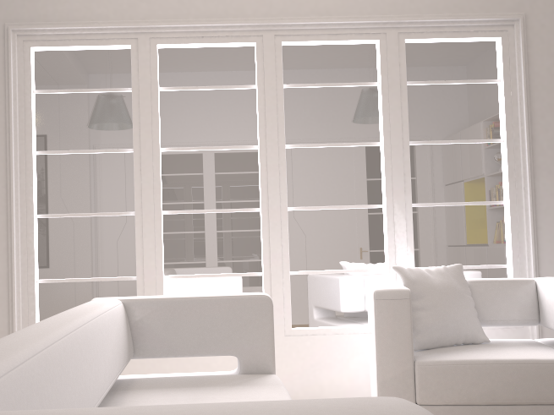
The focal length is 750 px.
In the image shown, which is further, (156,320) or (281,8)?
(281,8)

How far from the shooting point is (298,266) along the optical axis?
481 centimetres

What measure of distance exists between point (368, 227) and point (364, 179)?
31cm

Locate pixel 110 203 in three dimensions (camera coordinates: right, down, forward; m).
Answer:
(-1.06, -0.03, 4.72)

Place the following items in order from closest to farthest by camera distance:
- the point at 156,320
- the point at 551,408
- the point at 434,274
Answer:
the point at 156,320
the point at 551,408
the point at 434,274

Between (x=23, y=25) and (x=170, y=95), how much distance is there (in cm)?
102

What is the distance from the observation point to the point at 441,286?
405 cm

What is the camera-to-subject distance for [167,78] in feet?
15.8

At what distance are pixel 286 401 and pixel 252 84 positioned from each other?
4025mm

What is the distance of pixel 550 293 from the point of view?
12.9ft

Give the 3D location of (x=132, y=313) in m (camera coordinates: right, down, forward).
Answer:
(-0.62, 0.46, 3.20)

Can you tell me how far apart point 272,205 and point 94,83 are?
1388mm

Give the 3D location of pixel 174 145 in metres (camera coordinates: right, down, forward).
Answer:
(-0.66, -0.40, 4.78)

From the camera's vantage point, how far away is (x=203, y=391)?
9.06ft

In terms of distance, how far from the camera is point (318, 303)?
4.81 meters

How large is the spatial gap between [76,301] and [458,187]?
101 inches

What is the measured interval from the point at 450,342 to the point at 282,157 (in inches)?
62.0

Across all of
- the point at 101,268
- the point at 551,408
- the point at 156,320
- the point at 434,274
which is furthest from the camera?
the point at 101,268

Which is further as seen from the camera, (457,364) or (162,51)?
(162,51)

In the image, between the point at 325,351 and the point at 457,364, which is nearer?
the point at 457,364

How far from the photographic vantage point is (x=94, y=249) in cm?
470

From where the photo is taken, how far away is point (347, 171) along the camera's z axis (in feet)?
16.0

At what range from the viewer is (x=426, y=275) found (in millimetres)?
4094
